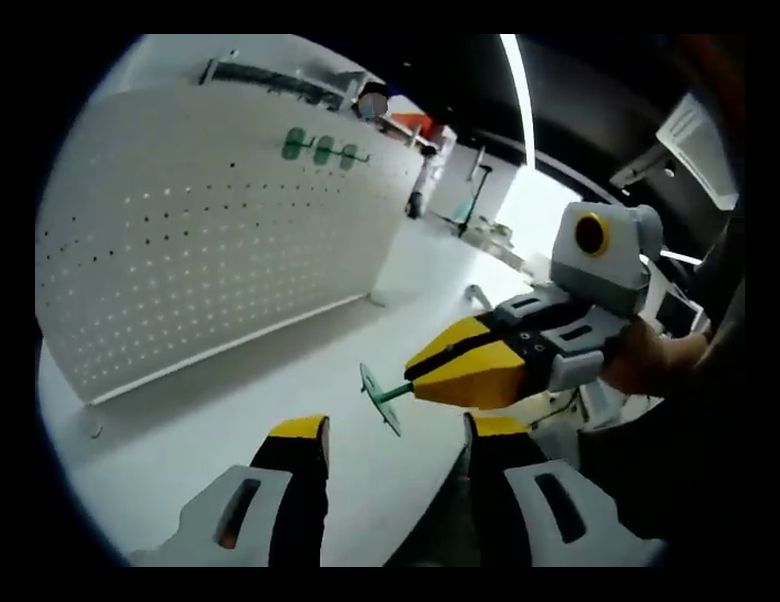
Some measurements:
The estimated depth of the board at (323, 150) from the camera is 267 mm.
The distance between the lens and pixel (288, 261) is 343 mm.
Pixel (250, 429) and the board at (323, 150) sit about 388 mm from each other.
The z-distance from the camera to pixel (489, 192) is 4641 mm.
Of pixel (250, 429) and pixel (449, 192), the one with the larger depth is pixel (449, 192).
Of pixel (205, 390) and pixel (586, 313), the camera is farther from pixel (205, 390).
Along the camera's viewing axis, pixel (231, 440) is 208 mm out.
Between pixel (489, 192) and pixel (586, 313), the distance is 5616 mm.
